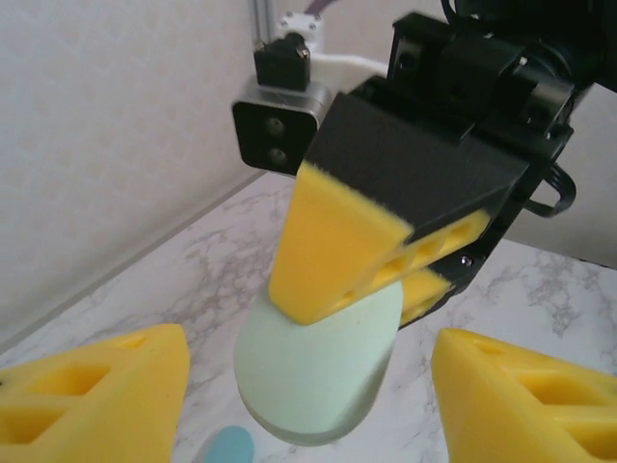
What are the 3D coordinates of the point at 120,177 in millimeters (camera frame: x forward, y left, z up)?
(589, 294, 83)

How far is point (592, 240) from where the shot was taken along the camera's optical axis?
63.5cm

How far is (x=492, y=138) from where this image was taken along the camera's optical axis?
0.364ft

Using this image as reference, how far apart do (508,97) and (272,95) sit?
0.093 metres

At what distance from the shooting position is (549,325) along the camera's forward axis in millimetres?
492

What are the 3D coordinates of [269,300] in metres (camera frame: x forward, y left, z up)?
(0.108, 0.011, -0.020)

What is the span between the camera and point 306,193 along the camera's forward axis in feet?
0.317

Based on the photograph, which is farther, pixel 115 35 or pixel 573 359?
pixel 115 35

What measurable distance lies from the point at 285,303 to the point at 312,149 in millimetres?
42

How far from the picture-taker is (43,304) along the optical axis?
546 millimetres

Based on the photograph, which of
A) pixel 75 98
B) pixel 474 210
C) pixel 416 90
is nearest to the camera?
pixel 474 210

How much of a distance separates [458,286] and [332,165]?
79 mm

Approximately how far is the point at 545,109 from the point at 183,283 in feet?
1.800

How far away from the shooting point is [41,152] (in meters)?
0.480

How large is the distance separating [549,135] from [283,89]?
10.3 centimetres

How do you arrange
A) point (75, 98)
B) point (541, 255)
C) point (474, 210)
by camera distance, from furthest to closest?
point (541, 255), point (75, 98), point (474, 210)

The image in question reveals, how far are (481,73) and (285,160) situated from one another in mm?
93

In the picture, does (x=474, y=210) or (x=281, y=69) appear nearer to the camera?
(x=474, y=210)

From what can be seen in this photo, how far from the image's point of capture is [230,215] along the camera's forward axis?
0.726 m

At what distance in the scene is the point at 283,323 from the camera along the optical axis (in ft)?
0.340

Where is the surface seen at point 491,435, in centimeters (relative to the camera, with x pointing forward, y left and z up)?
(6.4, -3.2, -3.5)

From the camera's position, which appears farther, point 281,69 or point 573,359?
point 573,359

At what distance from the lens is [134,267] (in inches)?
23.94
